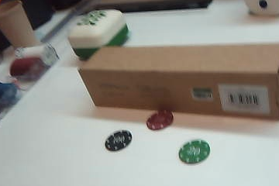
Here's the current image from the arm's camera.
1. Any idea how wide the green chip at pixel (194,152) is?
0.039 metres.
